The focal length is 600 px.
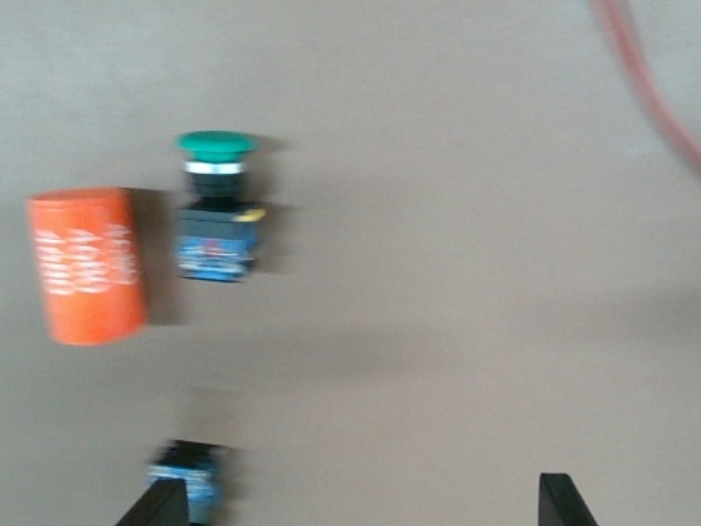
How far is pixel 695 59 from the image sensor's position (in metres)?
0.29

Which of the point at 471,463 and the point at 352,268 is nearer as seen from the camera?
the point at 352,268

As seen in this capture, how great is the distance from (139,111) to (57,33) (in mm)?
58

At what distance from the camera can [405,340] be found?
13.96 inches

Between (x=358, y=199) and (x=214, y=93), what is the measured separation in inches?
3.83

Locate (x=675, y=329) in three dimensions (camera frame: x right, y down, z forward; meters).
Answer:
(0.188, 0.039, 0.328)

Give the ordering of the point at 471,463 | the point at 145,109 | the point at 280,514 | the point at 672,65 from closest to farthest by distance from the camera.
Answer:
the point at 672,65
the point at 145,109
the point at 471,463
the point at 280,514

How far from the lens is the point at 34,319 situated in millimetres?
388

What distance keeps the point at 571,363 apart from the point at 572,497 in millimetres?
228

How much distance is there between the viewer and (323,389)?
1.217 feet

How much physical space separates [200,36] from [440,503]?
31.4 centimetres

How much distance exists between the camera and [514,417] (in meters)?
0.36

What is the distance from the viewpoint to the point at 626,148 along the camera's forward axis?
0.31 meters

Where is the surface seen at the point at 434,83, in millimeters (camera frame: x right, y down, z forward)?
(45, -95, 313)

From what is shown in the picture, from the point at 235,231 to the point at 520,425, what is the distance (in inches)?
8.07

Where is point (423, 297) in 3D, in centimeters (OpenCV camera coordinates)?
(4.3, 2.0, 34.6)

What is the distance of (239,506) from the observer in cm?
40.3

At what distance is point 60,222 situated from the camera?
319 mm

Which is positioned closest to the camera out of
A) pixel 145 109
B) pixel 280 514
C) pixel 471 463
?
pixel 145 109

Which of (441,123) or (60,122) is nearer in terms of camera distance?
(441,123)

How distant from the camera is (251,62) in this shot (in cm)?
32.5

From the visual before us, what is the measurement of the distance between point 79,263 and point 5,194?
0.277ft

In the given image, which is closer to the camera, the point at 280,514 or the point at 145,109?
the point at 145,109
